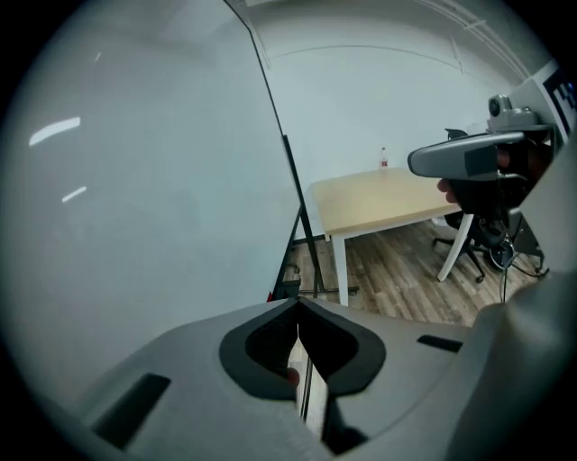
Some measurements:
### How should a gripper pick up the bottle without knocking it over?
Approach slowly from the side, close gently around the body, and lift straight up.

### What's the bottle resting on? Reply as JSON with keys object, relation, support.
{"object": "bottle", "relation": "on", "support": "table"}

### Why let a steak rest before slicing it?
Resting helps the meat hold on to its juices, so less runs out when you cut it.

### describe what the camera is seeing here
A fisheye view past a grey and black gripper shows a big glossy white panel on the left, a light wood-topped table with white legs against a white wall, and a hand holding a grey and black device on the right.

### From where the camera stands, is the spot at pixel (291,265) or the spot at pixel (288,232) closer?
The nearer to the camera, of the spot at pixel (291,265) and the spot at pixel (288,232), is the spot at pixel (288,232).

### Between the point at (309,236) and the spot at pixel (201,298), which is further from where the shot was taken?
Seen from the camera, of the spot at pixel (201,298) and the point at (309,236) the further one is the point at (309,236).

